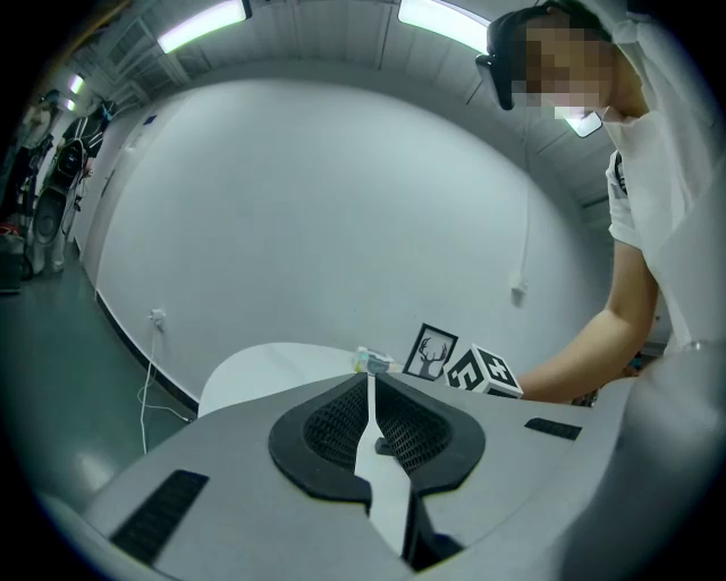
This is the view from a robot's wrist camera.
depth to the spot at pixel [285, 177] (mm): 675
deeper object, the spot at pixel [525, 325] vs the spot at pixel [326, 432]: spot at pixel [525, 325]
viewer distance to the spot at pixel [378, 193] (mm): 712
depth at the spot at pixel [483, 275] (mm): 752
lens-to-spot at pixel [385, 187] distance (mm): 716
point-to-point distance the spot at pixel [385, 187]–the spot at pixel [483, 275] (mm): 633
estimated depth of the spot at pixel [420, 205] (mm): 729
the spot at pixel [285, 177] distance from the spot at pixel [420, 205] (mm): 647
